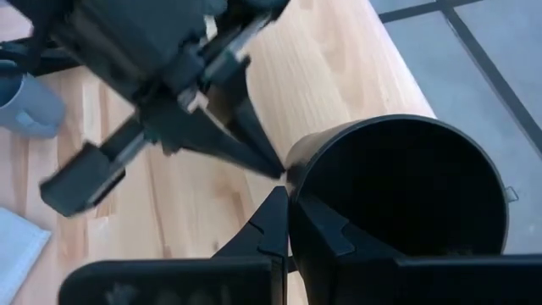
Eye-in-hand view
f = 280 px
- deeper of pixel column 169, row 48 and pixel column 75, row 57: pixel column 75, row 57
- the black cup @ column 398, row 199/pixel column 416, row 34 farther from lens: pixel column 416, row 34
- straight-line distance pixel column 416, row 34 to the black cup @ column 398, row 199 (m): 1.758
- measured depth of pixel column 499, row 84 (m): 1.424
- deeper object, pixel column 163, row 199 vs pixel column 185, row 110: pixel column 163, row 199
- distance pixel column 75, row 57 to pixel column 375, row 184 (m): 0.176
- depth reading for pixel column 375, row 184 (m): 0.140
